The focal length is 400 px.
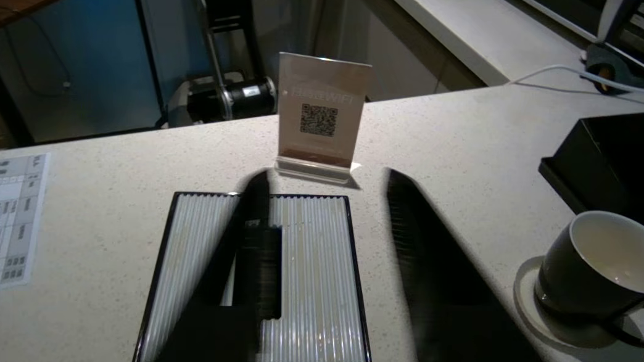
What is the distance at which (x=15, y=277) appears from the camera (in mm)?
381

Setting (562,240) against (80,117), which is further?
(80,117)

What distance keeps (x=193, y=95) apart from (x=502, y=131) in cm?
132.1

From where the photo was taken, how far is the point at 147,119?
1.847 meters

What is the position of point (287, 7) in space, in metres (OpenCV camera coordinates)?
(-0.153, -0.745, 1.765)

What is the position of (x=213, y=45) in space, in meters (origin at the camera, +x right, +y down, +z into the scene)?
(-0.359, -0.445, 1.325)

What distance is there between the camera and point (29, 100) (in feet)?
5.214

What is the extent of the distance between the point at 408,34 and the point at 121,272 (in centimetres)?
95.2

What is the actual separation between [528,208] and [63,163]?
24.08 inches

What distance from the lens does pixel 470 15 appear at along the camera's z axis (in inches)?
37.89

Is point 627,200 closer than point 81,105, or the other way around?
point 627,200

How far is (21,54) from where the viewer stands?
146.0cm

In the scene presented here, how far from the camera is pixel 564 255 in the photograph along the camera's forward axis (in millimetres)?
382

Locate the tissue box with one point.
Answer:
(253, 296)

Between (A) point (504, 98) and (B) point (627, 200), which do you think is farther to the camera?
(A) point (504, 98)

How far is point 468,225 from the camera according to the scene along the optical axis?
50.5cm

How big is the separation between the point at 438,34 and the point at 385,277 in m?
0.697

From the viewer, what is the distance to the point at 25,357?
12.84 inches
